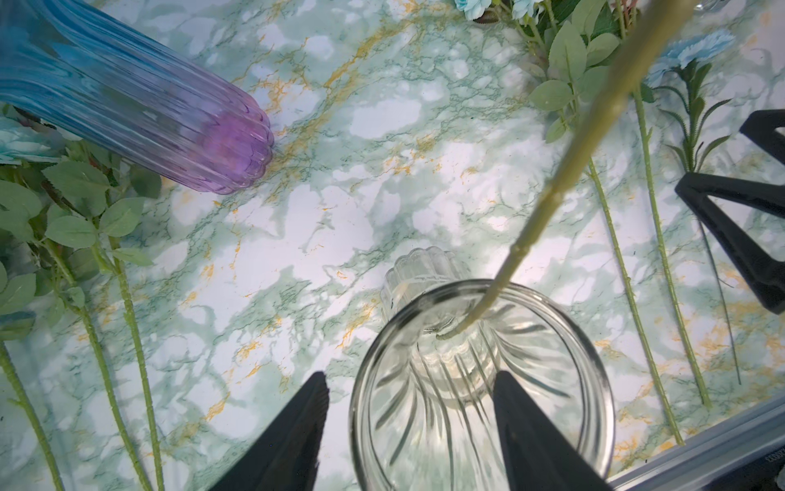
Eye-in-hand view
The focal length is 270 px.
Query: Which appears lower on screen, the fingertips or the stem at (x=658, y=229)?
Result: the fingertips
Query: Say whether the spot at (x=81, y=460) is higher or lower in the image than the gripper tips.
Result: lower
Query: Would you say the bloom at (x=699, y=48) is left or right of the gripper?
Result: right
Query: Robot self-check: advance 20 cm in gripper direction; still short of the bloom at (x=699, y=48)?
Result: yep
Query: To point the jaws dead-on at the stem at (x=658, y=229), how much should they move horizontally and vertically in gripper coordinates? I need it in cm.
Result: right by 29.6 cm, down by 5.6 cm
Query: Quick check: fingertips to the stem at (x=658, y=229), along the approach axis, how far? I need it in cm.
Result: around 22.5 cm
